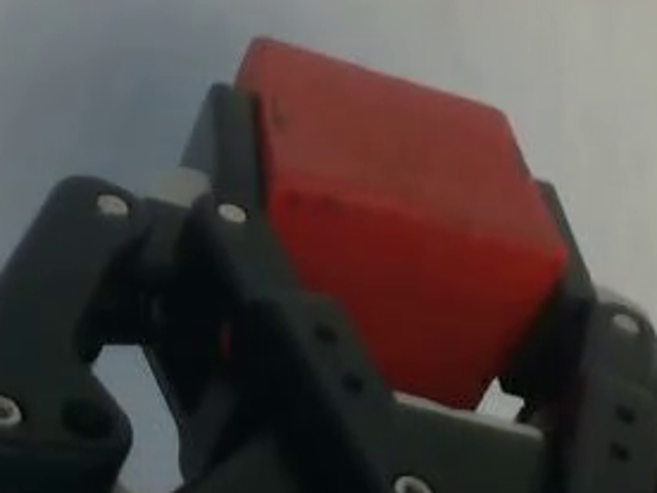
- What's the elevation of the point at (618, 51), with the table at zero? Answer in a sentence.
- Its height is 0.0 cm.
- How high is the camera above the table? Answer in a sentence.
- It's 32.9 cm up.
